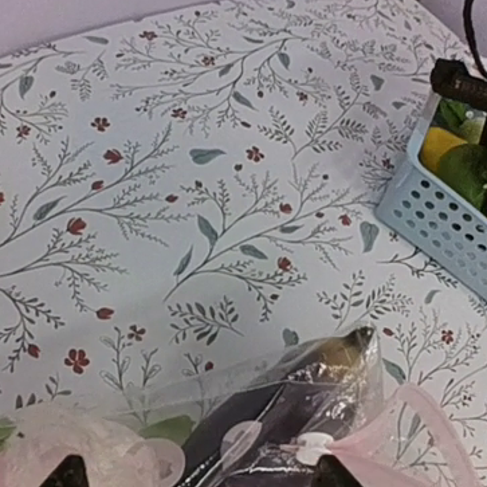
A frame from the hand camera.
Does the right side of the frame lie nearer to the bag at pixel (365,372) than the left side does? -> yes
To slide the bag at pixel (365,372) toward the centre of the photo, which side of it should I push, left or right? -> right
